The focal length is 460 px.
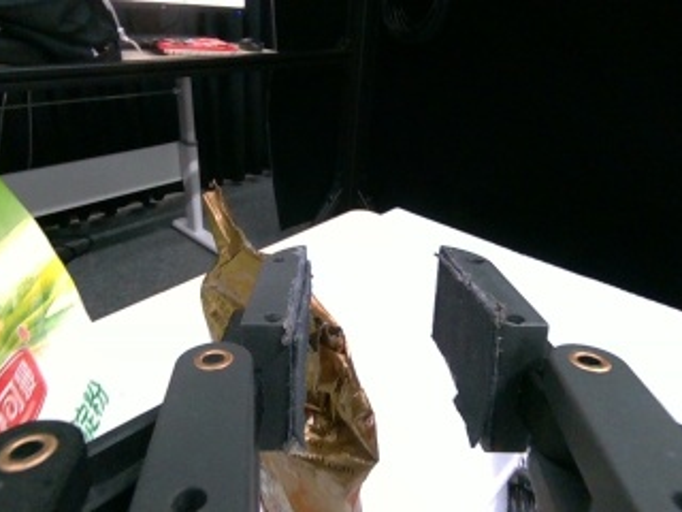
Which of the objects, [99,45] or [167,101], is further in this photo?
[167,101]

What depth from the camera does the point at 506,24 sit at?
1229mm

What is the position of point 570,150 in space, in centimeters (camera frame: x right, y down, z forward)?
(60.6, -28.0, 123.2)

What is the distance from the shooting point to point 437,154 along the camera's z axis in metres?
1.486

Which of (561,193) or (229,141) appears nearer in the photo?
(561,193)

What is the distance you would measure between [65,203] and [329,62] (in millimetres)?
972

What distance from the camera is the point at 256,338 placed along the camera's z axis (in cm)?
7.4

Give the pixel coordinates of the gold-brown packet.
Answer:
(312, 370)

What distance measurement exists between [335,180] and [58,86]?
0.942 meters

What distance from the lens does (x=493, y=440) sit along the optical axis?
3.21 inches

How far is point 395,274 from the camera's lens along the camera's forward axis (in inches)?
18.60

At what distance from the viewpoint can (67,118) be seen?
1623 mm

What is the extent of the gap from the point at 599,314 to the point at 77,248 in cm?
178.5

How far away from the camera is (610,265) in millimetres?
1264

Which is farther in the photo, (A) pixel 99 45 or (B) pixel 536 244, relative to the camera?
(B) pixel 536 244

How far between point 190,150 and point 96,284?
0.577m

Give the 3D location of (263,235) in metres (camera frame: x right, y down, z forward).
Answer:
(-0.327, -0.085, 1.937)

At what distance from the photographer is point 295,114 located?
4.854 feet
